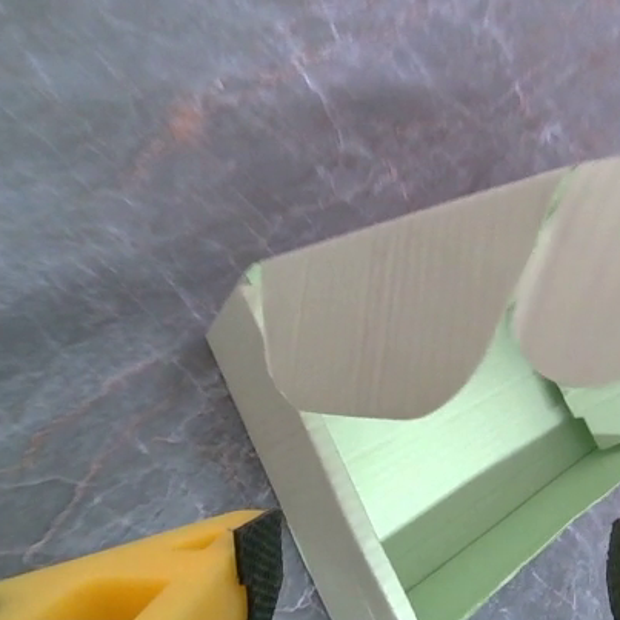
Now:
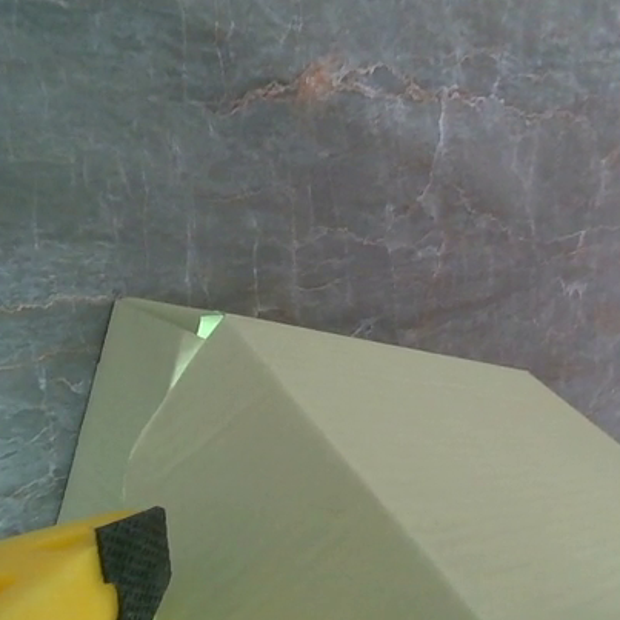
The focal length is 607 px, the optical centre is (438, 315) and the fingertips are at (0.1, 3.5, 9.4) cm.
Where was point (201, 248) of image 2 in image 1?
[189, 287]
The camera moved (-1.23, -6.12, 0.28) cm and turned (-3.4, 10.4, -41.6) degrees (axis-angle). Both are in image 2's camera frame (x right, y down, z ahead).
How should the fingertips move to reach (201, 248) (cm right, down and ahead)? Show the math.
Match in image 1: (189, 287)
Lens distortion: small
Corrected for the turn = (189, 287) rotated by (3.4, -10.4, 41.6) degrees = (161, 34)
Disparity in y = 34 - 248 = -214 px
Pixels from centre = 34 - 315 = -281 px
Depth = (focal length · move down - pixels from centre · move ahead) / disparity = (607 · (-6.12) - (-281) · 0.28) / (-214) = (-3714.84 - (-78.68)) / (-214) = -3636.16 / (-214) = 17.0 cm
Right of the camera = (x - centre x) · depth / focal length = (201 - 438) · 17.0 / 607 = -6.6 cm
Down from the camera = (y - centre y) · depth / focal length = (248 - 315) · 17.0 / 607 = -1.9 cm
From the fingertips = (right, down, depth) - fingertips = (-6.6, -1.9, 17.0) - (0.1, 3.5, 9.4) = (-6.7, -5.4, 7.6) cm
If I closed now, would that point be between the fingertips? no
